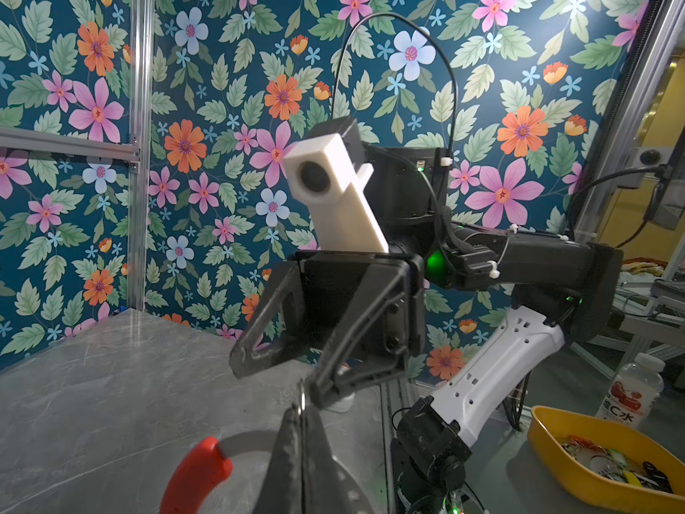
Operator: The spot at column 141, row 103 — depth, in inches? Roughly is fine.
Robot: 26
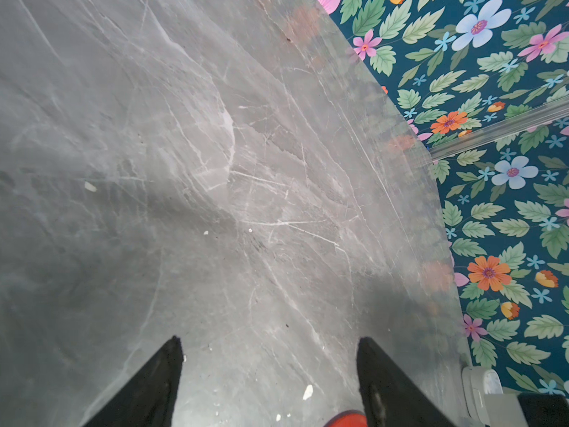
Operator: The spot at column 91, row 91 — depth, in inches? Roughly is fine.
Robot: 5
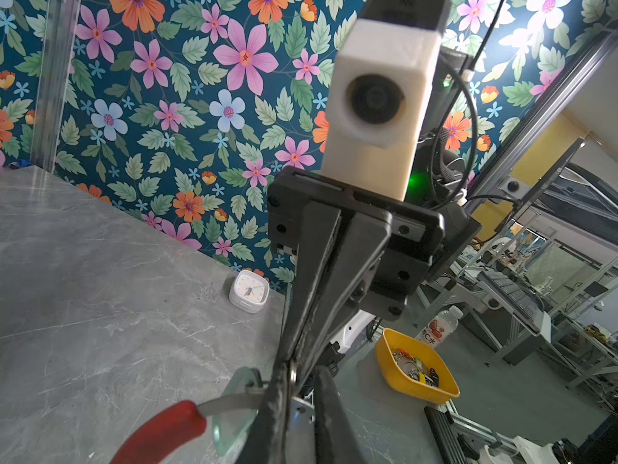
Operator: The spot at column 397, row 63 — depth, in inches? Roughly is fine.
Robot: 4
